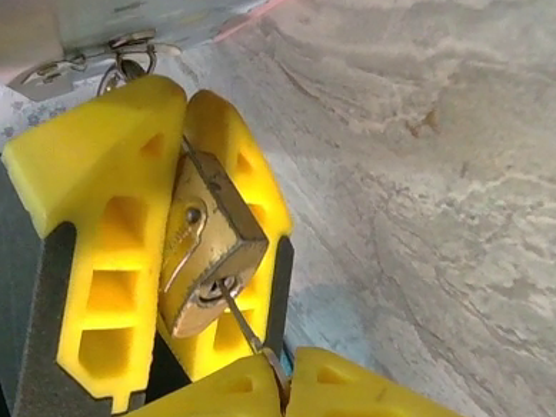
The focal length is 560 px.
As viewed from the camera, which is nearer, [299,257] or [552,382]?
[552,382]

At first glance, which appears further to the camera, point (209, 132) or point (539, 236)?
point (209, 132)

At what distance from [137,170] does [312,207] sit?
0.09 m

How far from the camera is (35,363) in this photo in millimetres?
100

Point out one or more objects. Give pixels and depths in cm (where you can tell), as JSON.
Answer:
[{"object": "key", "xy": [243, 326]}, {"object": "padlock", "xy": [206, 242], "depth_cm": 10.7}]

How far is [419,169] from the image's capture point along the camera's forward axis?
0.12 meters

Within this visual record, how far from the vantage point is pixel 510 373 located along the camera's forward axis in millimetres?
115

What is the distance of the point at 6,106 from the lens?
2.060 feet

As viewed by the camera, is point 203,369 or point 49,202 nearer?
point 49,202

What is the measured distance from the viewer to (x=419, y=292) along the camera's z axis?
0.457ft

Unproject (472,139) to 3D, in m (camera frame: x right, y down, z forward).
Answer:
(0.034, -0.012, 0.098)

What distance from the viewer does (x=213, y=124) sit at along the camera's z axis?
0.395ft

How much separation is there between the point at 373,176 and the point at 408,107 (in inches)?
1.15

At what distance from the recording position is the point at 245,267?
0.11m

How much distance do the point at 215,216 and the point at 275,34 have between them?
81 millimetres

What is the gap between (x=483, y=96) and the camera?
0.298 ft

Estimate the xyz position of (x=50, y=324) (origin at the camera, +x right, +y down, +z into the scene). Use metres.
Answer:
(-0.041, 0.021, 0.101)
